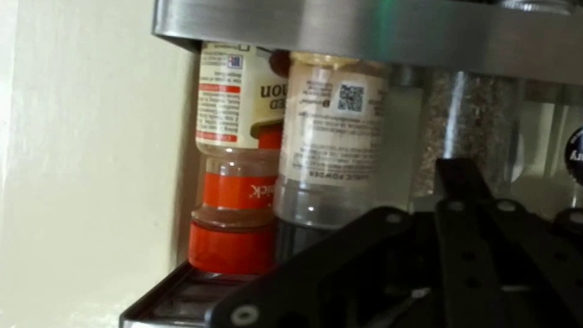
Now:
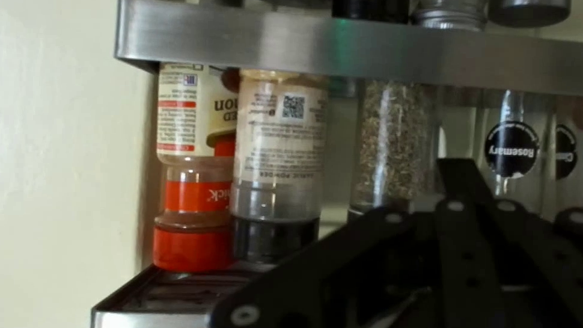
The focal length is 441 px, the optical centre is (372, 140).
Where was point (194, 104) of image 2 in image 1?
[238, 89]
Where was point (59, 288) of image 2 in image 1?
[91, 278]
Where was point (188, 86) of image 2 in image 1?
[232, 69]
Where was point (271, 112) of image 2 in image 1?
[325, 103]
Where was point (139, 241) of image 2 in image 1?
[174, 234]
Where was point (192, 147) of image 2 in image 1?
[234, 138]
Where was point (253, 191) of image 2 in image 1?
[300, 192]
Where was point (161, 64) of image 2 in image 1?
[204, 43]
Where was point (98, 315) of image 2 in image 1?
[126, 324]
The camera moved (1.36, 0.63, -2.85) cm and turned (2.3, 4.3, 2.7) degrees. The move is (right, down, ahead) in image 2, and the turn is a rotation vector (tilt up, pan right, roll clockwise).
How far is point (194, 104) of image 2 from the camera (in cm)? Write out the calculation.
Match in image 1: (238, 89)
Lens distortion: small
Corrected for the turn = (238, 89) rotated by (-2.3, -4.3, -2.7) degrees = (200, 113)
Shift in y = 113 - 104 = 9 px, too small to triangulate
Depth ≈ 21.3 cm
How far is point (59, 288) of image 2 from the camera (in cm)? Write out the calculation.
Match in image 1: (91, 278)
Lens distortion: small
Corrected for the turn = (91, 278) rotated by (-2.3, -4.3, -2.7) degrees = (45, 321)
Shift in y = 321 - 288 = 33 px
Pixels from centre = 321 - 140 = 181 px
Depth = (focal length · move down - pixels from centre · move ahead) / shift = (441 · 0.63 - 181 · (-2.85)) / 33 = (277.83 - (-515.85)) / 33 = 793.68 / 33 = 24.1 cm
